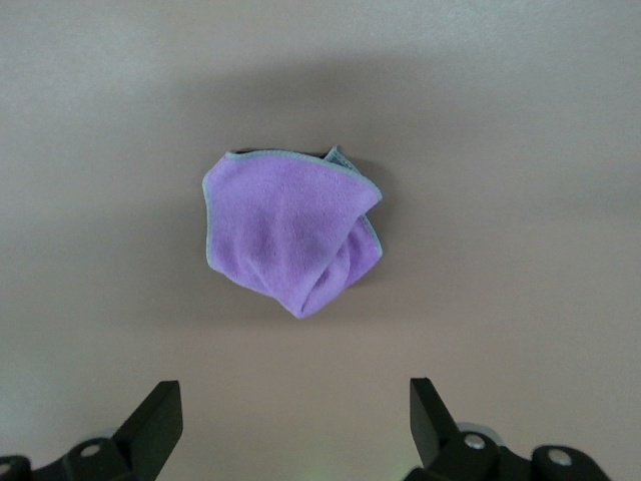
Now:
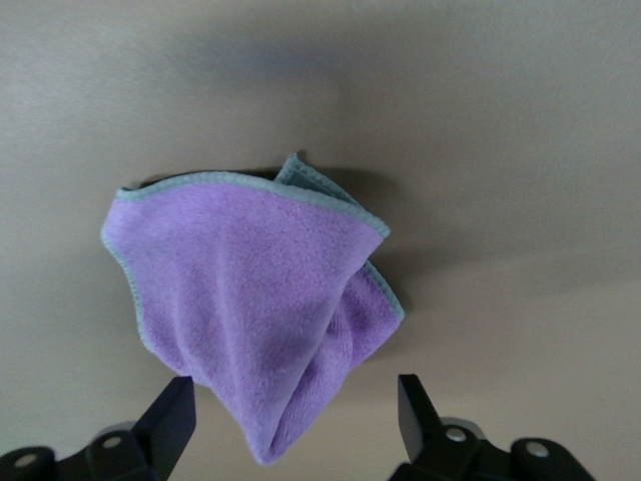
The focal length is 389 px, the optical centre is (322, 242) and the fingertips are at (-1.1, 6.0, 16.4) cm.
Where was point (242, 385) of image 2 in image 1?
[291, 269]
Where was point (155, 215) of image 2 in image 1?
[242, 172]
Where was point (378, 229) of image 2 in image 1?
[376, 194]
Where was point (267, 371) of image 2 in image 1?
[307, 262]
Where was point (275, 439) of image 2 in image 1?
[304, 305]
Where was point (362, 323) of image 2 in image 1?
[356, 254]
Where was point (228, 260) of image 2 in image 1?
[288, 201]
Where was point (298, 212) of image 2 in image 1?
[336, 177]
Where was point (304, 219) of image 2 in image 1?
[339, 181]
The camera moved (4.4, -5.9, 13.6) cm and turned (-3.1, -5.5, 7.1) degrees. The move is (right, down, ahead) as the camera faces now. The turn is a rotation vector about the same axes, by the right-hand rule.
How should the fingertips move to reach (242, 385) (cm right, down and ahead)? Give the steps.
In image 1: (291, 269)
Lens distortion: small
Corrected for the turn = (291, 269) rotated by (3.1, 5.5, -7.1) degrees = (331, 249)
Shift in y = 249 − 385 = -136 px
Pixels from centre = 249 − 242 = 7 px
Depth = (focal length × move down − pixels from centre × move ahead) / shift = (389 × (-5.9) − 7 × 13.6) / (-136) = (-2295.1 − 95.2) / (-136) = -2390.3 / (-136) = 17.6 cm
Right of the camera = (x − centre x) × depth / focal length = (242 − 322) × 17.6 / 389 = -3.6 cm
Down from the camera = (y − centre y) × depth / focal length = (385 − 242) × 17.6 / 389 = 6.5 cm
From the fingertips = (right, down, depth) − fingertips = (-3.6, 6.5, 17.6) − (-1.1, 6.0, 16.4) = (-2.5, 0.5, 1.2) cm
Between the fingers? maybe
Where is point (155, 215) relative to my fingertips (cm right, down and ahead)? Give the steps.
In image 1: (242, 172)
Lens distortion: small
Corrected for the turn = (242, 172) rotated by (3.1, 5.5, -7.1) degrees = (270, 160)
Shift in x = 270 − 155 = 115 px
Pixels from centre = 270 − 322 = -52 px
Depth = (focal length × move right − pixels from centre × move ahead) / shift = (389 × 4.4 − (-52) × 13.6) / 115 = (1711.6 − (-707.2)) / 115 = 2418.8 / 115 = 21.0 cm
Right of the camera = (x − centre x) × depth / focal length = (155 − 322) × 21.0 / 389 = -9.0 cm
Down from the camera = (y − centre y) × depth / focal length = (215 − 242) × 21.0 / 389 = -1.5 cm
From the fingertips = (right, down, depth) − fingertips = (-9.0, -1.5, 21.0) − (-1.1, 6.0, 16.4) = (-7.9, -7.5, 4.6) cm
Between the fingers? no
